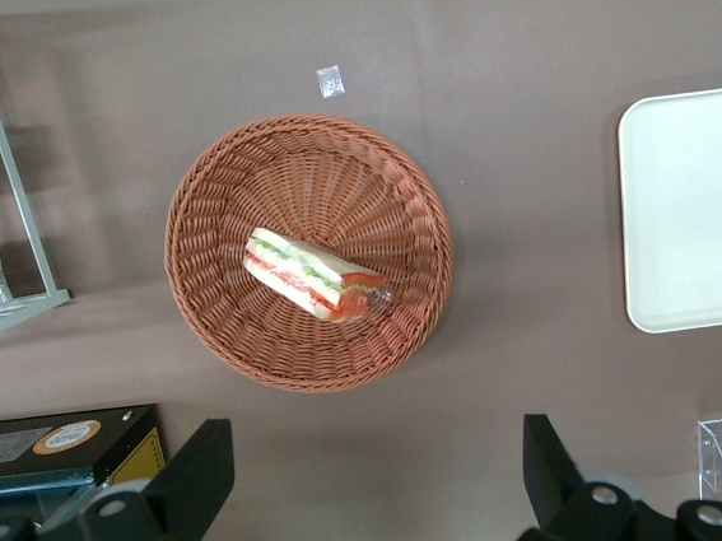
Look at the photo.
Straight-line range from the fingertips to the round wicker basket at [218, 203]: 42.5 cm.
